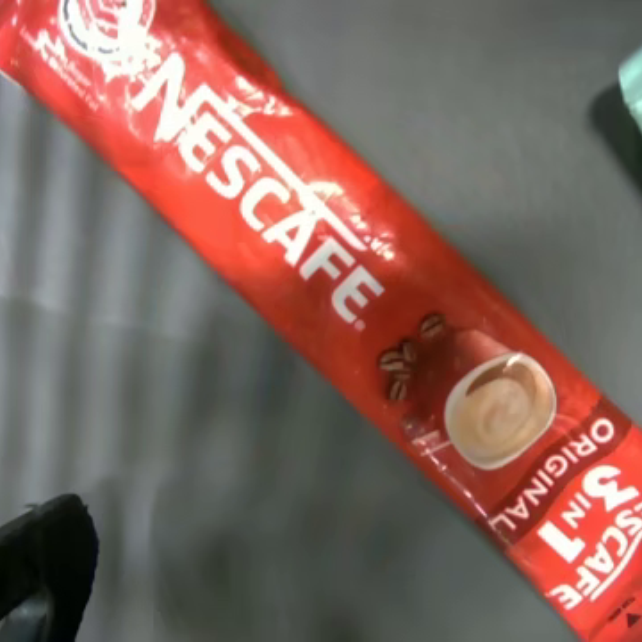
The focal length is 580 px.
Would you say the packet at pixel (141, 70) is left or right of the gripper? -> left
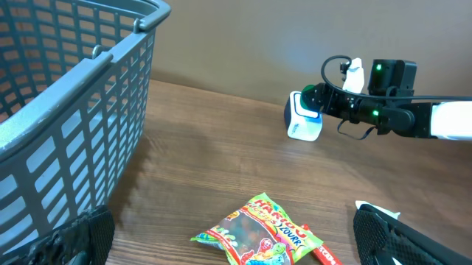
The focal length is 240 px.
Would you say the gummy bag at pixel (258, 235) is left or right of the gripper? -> right
